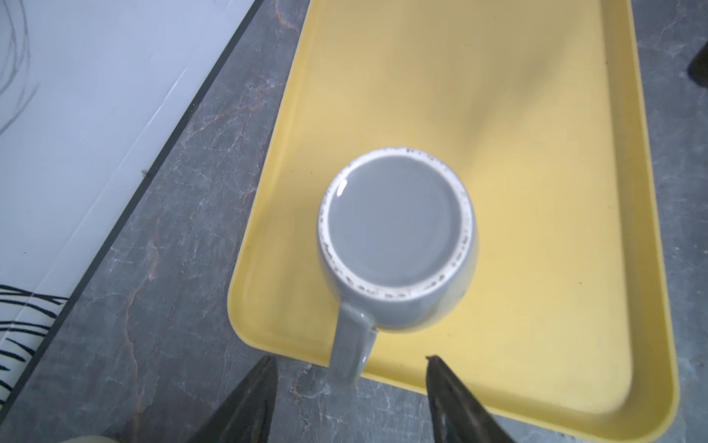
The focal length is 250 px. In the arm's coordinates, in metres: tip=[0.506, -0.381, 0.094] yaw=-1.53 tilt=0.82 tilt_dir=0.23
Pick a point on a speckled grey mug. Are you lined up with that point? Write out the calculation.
Speckled grey mug: pixel (396, 226)
Spot straight below the gripper: (373, 346)
Offset right in the image ~ 0.021 m
Offset up in the image ~ 0.045 m
Image right, in the arm's axes = (cos(yaw), sin(yaw)) = (cos(-1.53), sin(-1.53)) = (0.041, -0.999)
Image up, in the arm's axes = (-sin(yaw), cos(yaw)) = (0.999, 0.041)
Move = offset right * image right + offset up * image up = 0.021 * (0.041, -0.999) + 0.045 * (0.999, 0.041) = (0.046, -0.019) m
Target = tip + move = (0.506, -0.381) + (0.046, -0.019) = (0.552, -0.400) m
Distance to move = sqrt(0.046**2 + (-0.019)**2) = 0.050 m
Lined up (within 0.02 m)? 0.050 >= 0.02, so no
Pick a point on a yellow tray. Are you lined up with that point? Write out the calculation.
Yellow tray: pixel (505, 86)
Spot straight below the gripper: (373, 346)
Offset right in the image ~ 0.116 m
Offset up in the image ~ 0.182 m
Image right, in the arm's axes = (cos(yaw), sin(yaw)) = (cos(-1.53), sin(-1.53)) = (0.041, -0.999)
Image up, in the arm's axes = (-sin(yaw), cos(yaw)) = (0.999, 0.041)
Move = offset right * image right + offset up * image up = 0.116 * (0.041, -0.999) + 0.182 * (0.999, 0.041) = (0.187, -0.108) m
Target = tip + move = (0.506, -0.381) + (0.187, -0.108) = (0.693, -0.489) m
Distance to move = sqrt(0.187**2 + (-0.108)**2) = 0.216 m
Lined up (within 0.02 m)? 0.216 >= 0.02, so no
